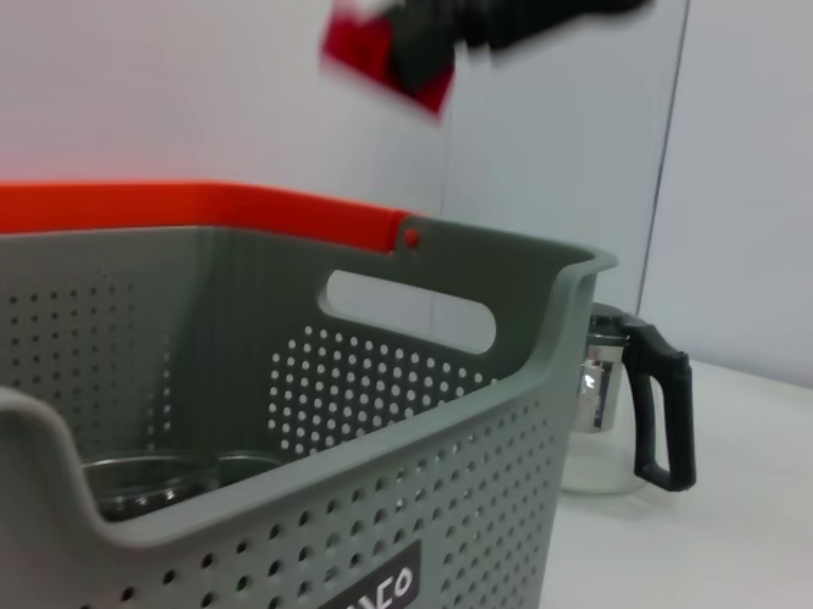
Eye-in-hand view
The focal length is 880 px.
the black handle longest dimension ... 0.107 meters
the black handle physical width ... 0.037 meters
